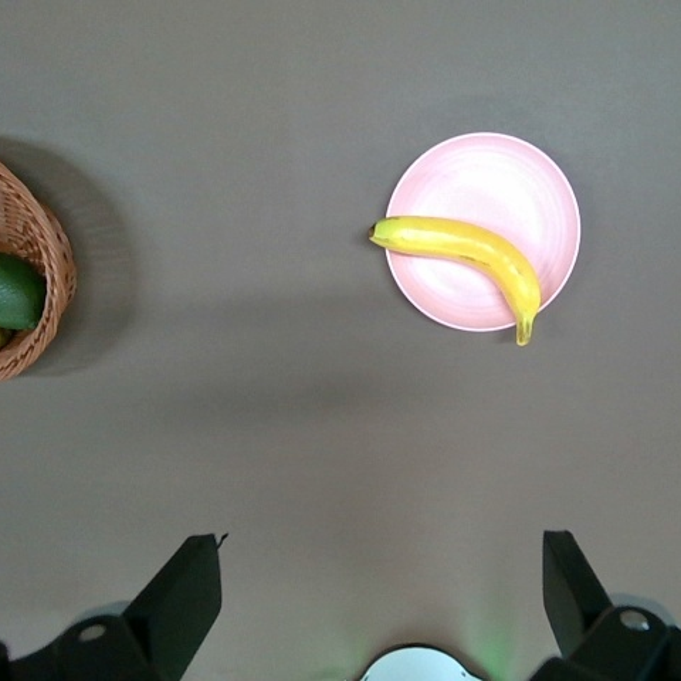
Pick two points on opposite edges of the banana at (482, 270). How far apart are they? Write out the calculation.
True size ~ 16.2 cm
Edges: (404, 215), (537, 309)
Size in the image = sqrt((537 - 404)**2 + (309 - 215)**2) = 163 px
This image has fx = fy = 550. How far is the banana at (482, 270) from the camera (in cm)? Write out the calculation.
Depth = focal length * true size / size in the image = 550 * 16.2 / 163 = 54.7 cm
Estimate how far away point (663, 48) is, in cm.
53.5
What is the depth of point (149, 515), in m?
0.66
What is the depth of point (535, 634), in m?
0.69
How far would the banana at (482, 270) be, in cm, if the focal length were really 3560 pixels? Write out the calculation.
Depth = focal length * true size / size in the image = 3560 * 16.2 / 163 = 353.8 cm
